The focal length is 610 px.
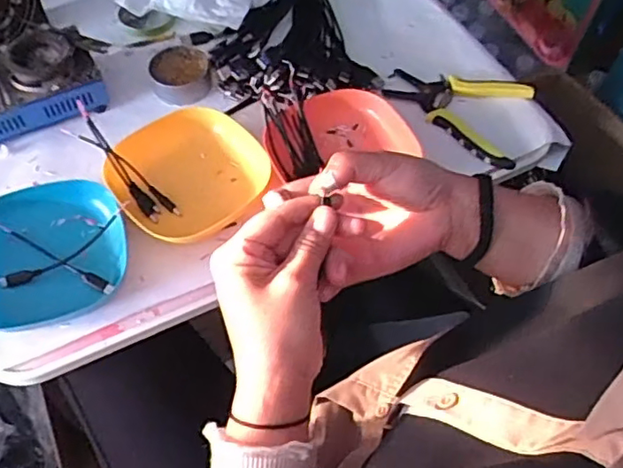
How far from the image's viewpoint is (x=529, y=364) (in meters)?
0.330

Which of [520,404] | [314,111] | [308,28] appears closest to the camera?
[520,404]

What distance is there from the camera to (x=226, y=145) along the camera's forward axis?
1.961 ft

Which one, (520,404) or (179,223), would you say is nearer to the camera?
(520,404)

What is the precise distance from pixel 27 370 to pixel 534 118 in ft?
1.759

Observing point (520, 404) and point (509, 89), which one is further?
point (509, 89)

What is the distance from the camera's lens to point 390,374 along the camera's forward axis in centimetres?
43.2

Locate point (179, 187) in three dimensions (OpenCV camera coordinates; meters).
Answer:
(-0.127, -0.045, 0.585)

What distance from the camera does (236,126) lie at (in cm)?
58.9

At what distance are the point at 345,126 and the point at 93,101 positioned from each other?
26.3cm

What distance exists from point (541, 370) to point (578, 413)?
0.039 meters

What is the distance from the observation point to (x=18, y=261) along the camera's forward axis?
21.13 inches

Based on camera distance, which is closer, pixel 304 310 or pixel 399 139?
pixel 304 310

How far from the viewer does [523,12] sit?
3.574 feet

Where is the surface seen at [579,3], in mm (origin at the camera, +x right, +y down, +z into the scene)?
(424, -364, 964)

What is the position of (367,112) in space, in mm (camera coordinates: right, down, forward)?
(57, -123, 617)

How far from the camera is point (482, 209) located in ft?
1.400

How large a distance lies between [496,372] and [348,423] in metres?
0.138

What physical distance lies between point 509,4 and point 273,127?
2.370ft

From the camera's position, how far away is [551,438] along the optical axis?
282 mm

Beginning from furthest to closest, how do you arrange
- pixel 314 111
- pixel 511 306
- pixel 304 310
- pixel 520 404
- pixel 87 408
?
pixel 314 111
pixel 87 408
pixel 511 306
pixel 304 310
pixel 520 404

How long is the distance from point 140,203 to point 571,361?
1.308 feet

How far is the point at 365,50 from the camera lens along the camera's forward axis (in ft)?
2.263
